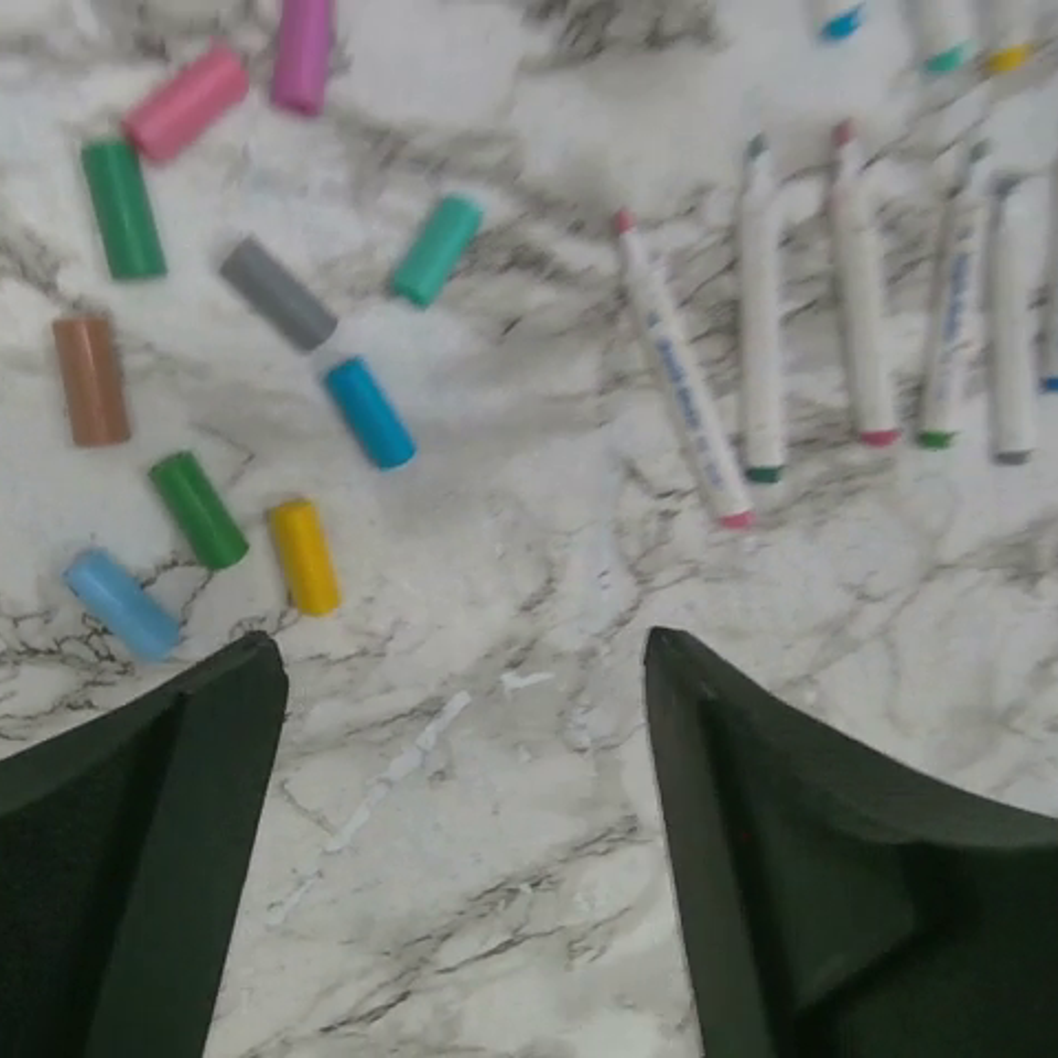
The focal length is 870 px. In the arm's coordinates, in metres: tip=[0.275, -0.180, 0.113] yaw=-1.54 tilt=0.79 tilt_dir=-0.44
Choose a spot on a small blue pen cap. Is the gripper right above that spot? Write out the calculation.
Small blue pen cap: at (95, 578)
Spot straight below the gripper: (324, 548)
Offset right in the picture ≈ -0.057 m
Offset up in the picture ≈ -0.002 m
Picture right, in the arm's axes = (cos(yaw), sin(yaw)) = (cos(-1.54), sin(-1.54)) = (0.031, -1.000)
Picture up, in the arm's axes = (-sin(yaw), cos(yaw)) = (1.000, 0.031)
Move = offset right × picture right + offset up × picture up = -0.057 × (0.031, -1.000) + (-0.002) × (1.000, 0.031) = (-0.004, 0.057) m
Goal = tip + move = (0.275, -0.180) + (-0.004, 0.057) = (0.271, -0.123) m
Length of the move = √((-0.004)² + 0.057²) = 0.057 m
Lined up (within 0.02 m)? 0.057 ≥ 0.02, so no
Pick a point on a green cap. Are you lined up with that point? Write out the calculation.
Green cap: at (430, 263)
Spot straight below the gripper: (324, 548)
Offset right in the picture ≈ 0.030 m
Offset up in the picture ≈ 0.076 m
Picture right, in the arm's axes = (cos(yaw), sin(yaw)) = (cos(-1.54), sin(-1.54)) = (0.031, -1.000)
Picture up, in the arm's axes = (-sin(yaw), cos(yaw)) = (1.000, 0.031)
Move = offset right × picture right + offset up × picture up = 0.030 × (0.031, -1.000) + 0.076 × (1.000, 0.031) = (0.077, -0.028) m
Goal = tip + move = (0.275, -0.180) + (0.077, -0.028) = (0.352, -0.208) m
Length of the move = √(0.077² + (-0.028)²) = 0.082 m
Lined up (within 0.02 m)? 0.082 ≥ 0.02, so no
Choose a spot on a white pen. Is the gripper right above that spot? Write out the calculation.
White pen: at (708, 452)
Spot straight below the gripper: (324, 548)
Offset right in the picture ≈ 0.128 m
Offset up in the picture ≈ 0.021 m
Picture right, in the arm's axes = (cos(yaw), sin(yaw)) = (cos(-1.54), sin(-1.54)) = (0.031, -1.000)
Picture up, in the arm's axes = (-sin(yaw), cos(yaw)) = (1.000, 0.031)
Move = offset right × picture right + offset up × picture up = 0.128 × (0.031, -1.000) + 0.021 × (1.000, 0.031) = (0.025, -0.127) m
Goal = tip + move = (0.275, -0.180) + (0.025, -0.127) = (0.300, -0.307) m
Length of the move = √(0.025² + (-0.127)²) = 0.129 m
Lined up (within 0.02 m)? 0.129 ≥ 0.02, so no
